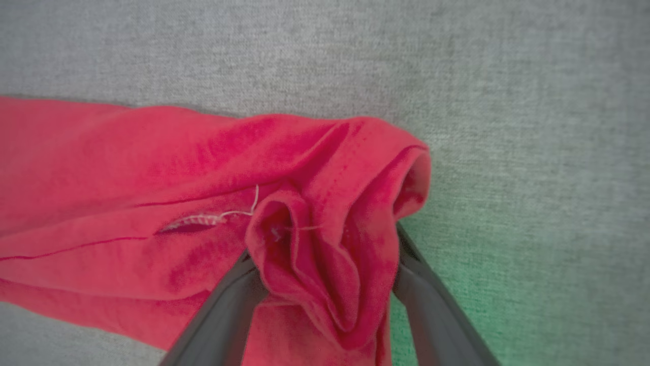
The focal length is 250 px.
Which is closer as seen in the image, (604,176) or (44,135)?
(604,176)

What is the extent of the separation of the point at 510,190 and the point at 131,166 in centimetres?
14.2

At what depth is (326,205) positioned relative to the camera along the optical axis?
0.262 feet

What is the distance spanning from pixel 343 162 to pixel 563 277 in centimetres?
8.2

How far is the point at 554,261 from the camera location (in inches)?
3.12

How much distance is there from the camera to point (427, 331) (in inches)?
2.46

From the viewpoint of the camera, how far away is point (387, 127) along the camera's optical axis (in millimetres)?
78

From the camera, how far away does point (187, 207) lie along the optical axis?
0.10m

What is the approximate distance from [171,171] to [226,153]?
0.03m

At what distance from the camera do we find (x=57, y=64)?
0.13 meters

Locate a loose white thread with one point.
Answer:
(218, 218)

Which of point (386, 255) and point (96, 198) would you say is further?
point (96, 198)

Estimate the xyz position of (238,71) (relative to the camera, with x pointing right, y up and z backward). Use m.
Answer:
(-0.035, 0.046, -0.103)

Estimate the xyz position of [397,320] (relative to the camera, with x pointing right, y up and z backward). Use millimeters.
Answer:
(27, -51, -91)

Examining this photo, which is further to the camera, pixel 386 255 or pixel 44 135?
pixel 44 135

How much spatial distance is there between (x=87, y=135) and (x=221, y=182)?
68 mm

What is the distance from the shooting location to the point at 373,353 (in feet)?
0.29

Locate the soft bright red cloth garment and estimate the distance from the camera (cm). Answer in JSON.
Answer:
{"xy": [127, 173], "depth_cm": 10.2}

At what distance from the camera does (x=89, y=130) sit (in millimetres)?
104
